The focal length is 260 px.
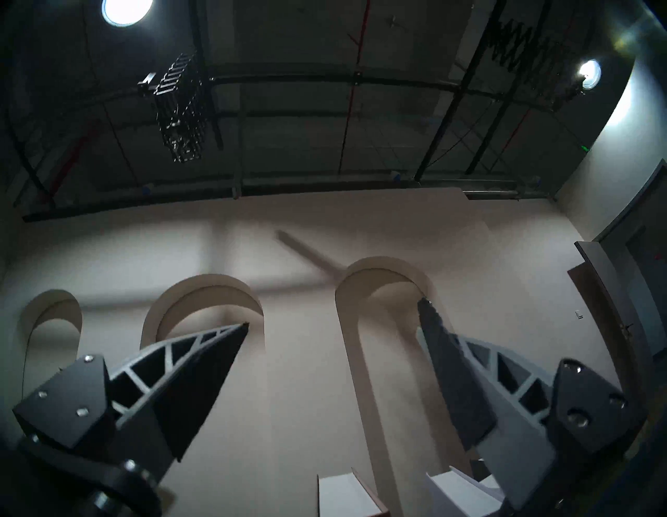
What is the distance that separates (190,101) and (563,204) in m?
4.30

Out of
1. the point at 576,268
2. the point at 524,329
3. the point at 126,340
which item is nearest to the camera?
the point at 126,340

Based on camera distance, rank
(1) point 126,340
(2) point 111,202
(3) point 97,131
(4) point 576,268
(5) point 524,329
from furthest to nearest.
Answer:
(3) point 97,131 → (4) point 576,268 → (2) point 111,202 → (5) point 524,329 → (1) point 126,340

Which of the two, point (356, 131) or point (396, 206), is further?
point (356, 131)

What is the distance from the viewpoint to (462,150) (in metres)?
4.10

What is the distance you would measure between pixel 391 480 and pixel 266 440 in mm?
776

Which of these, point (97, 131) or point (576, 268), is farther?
point (97, 131)

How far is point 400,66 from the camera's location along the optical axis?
11.201ft

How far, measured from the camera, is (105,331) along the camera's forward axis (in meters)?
1.45

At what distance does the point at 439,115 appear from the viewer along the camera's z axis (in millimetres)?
3934

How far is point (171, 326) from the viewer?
68.05 inches

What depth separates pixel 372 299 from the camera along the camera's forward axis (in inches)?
79.16

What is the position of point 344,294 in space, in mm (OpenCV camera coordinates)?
(115, 272, 2017)

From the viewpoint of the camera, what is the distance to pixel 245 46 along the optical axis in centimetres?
279.1

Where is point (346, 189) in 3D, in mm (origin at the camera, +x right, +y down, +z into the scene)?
(159, -701, 2513)

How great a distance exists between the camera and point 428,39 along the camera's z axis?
3112 mm

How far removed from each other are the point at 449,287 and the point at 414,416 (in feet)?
3.14

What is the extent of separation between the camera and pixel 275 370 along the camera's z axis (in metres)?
1.46

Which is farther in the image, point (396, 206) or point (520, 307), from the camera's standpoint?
point (396, 206)

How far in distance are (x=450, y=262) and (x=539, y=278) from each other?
1.16m

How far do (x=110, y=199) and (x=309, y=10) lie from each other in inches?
124.49

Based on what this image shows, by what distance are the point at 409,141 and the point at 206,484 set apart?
16.203 feet

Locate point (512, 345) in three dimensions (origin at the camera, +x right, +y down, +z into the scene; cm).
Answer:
(131.3, 61.1, 166.6)
